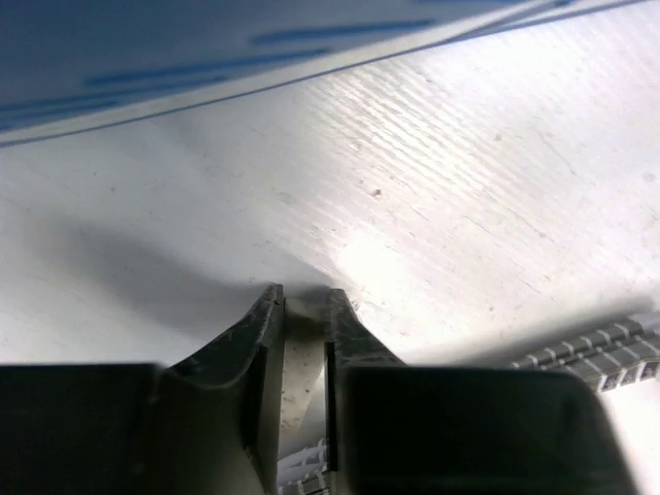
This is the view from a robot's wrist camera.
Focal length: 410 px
<question>Compute the depth of the desk at [464, 175] in camera coordinates. No need to be exact. Answer in a sentence.</question>
<answer>The desk at [464, 175] appears at a camera distance of 14 cm.</answer>
<question>I'd like to know how much farther point [606, 164] is than point [21, 92] from where the camera is. No need to be exact. Answer in a sentence.</question>
<answer>Depth-wise, point [606, 164] exceeds point [21, 92] by 3 cm.</answer>
<question>Camera distance of point [530, 105]? No need to be exact. Answer in a sentence.</question>
<answer>The camera depth at point [530, 105] is 13 cm.</answer>
<question>Is it the case that point [245, 349] lies farther from the camera than point [622, 78]? Reply YES or NO.</question>
<answer>NO</answer>
<question>Point [23, 384] — depth? No need to be exact. Answer in a sentence.</question>
<answer>From the lens, point [23, 384] is about 3 cm away.</answer>
